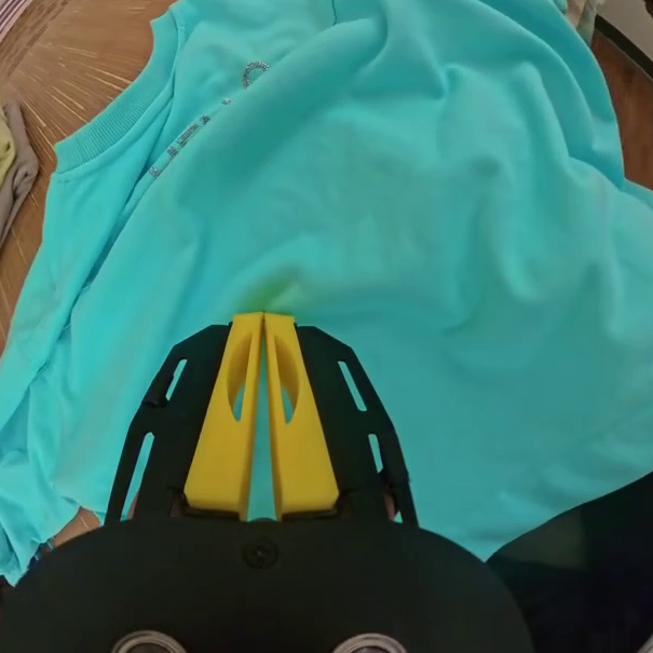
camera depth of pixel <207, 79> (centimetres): 18
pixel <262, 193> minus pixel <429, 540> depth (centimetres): 11
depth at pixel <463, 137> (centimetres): 15
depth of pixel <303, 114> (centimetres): 16
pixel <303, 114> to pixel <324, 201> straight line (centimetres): 6
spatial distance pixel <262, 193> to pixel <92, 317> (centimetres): 15
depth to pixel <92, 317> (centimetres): 18
